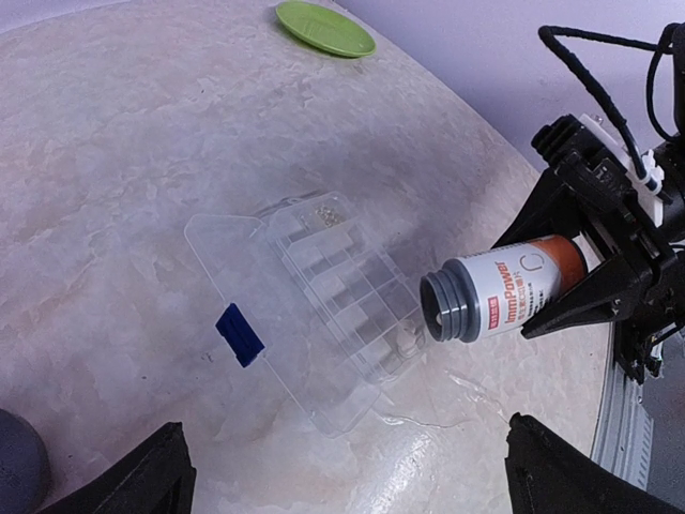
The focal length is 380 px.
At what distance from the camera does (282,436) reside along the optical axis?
0.182 metres

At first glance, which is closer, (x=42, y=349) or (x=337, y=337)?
(x=42, y=349)

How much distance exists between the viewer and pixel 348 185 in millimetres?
310

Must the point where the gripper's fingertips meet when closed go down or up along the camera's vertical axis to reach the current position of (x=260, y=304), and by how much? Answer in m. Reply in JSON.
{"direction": "up", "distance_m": 0.023}

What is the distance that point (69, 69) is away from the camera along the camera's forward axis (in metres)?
0.243

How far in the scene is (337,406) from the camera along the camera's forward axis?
20.5 centimetres

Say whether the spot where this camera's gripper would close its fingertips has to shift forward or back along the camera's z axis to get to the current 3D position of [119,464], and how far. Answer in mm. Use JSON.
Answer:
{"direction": "back", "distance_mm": 28}

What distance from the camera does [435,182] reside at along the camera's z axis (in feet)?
1.226

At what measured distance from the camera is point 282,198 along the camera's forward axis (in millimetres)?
270

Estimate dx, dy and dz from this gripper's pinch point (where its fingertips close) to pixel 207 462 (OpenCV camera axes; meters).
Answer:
(-0.068, 0.049, 0.064)

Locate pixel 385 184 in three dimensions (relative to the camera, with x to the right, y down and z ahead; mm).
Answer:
(38, -65, 334)

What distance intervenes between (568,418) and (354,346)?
0.735 feet

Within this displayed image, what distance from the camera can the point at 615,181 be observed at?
149 millimetres

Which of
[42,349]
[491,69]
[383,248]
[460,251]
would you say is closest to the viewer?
[42,349]

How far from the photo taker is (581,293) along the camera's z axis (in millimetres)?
188

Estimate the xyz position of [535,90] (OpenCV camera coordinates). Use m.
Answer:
(0.329, -0.286, 0.547)

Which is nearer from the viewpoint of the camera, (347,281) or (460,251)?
(347,281)

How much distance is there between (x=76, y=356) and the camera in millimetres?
153

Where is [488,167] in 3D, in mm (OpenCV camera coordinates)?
(188, -117, 457)

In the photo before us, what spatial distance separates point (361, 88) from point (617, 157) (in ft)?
1.090

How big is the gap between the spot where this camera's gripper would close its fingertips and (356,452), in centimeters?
11.6

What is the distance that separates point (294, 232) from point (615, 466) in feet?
1.267

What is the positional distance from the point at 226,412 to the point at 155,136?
201 mm

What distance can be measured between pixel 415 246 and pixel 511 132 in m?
0.448

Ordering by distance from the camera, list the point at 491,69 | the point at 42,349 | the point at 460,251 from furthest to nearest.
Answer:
the point at 491,69, the point at 460,251, the point at 42,349

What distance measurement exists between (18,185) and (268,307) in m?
0.186
